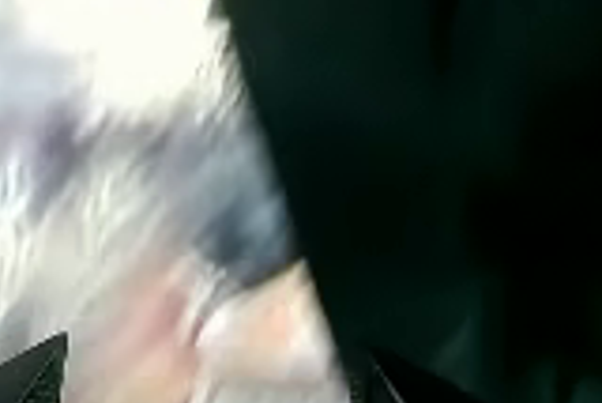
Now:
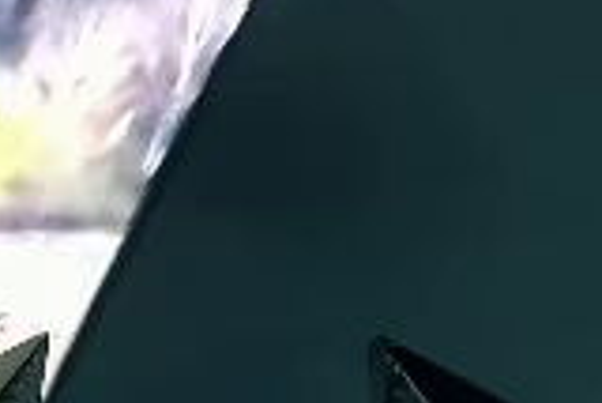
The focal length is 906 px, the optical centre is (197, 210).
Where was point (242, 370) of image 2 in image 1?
out of view
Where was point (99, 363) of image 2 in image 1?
out of view
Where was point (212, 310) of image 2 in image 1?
out of view
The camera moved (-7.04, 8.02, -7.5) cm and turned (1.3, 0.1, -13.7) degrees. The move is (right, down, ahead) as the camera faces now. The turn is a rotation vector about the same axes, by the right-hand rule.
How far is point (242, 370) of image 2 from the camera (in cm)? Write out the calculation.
In image 1: out of view, so can't triangulate
Depth by eye ≈ 33.0 cm
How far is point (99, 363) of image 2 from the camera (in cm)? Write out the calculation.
In image 1: out of view, so can't triangulate
Depth by eye ≈ 30.5 cm
